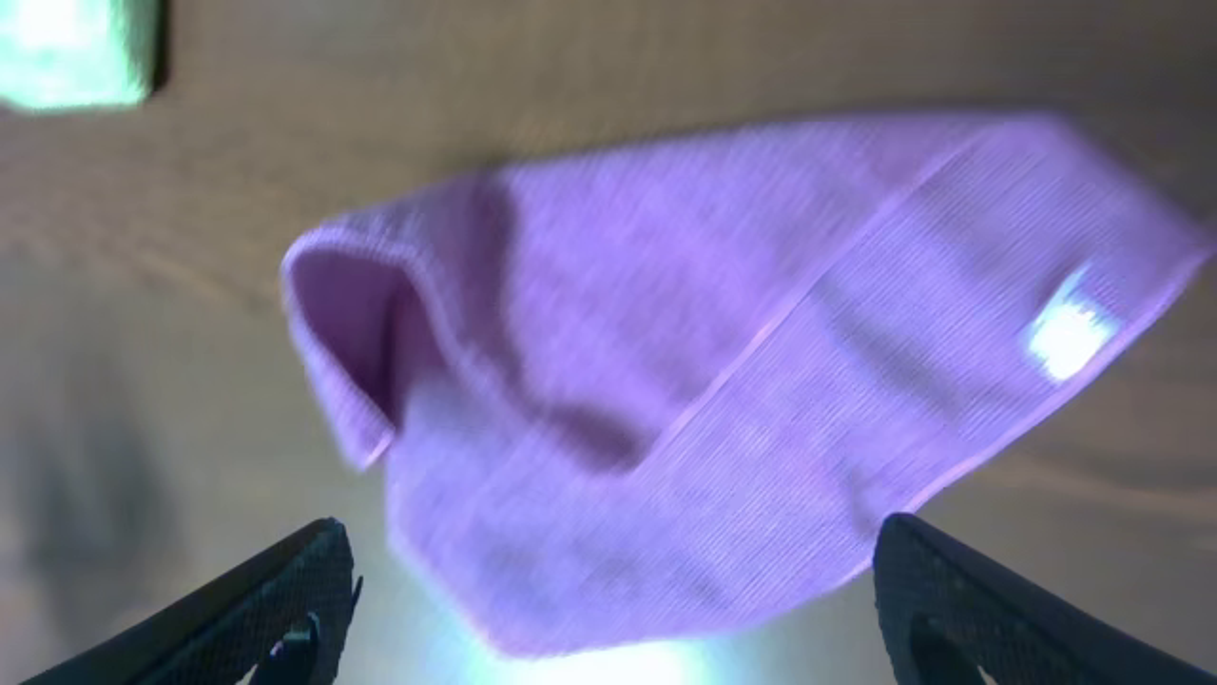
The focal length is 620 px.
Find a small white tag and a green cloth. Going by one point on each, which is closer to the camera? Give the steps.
Small white tag: at (1071, 332), depth ~ 20.7 cm
Green cloth: at (78, 44), depth ~ 34.7 cm
Comparison: 20.7 < 34.7
Closer: small white tag
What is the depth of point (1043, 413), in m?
0.21
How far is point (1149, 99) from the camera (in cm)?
20.0
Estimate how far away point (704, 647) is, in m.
0.25
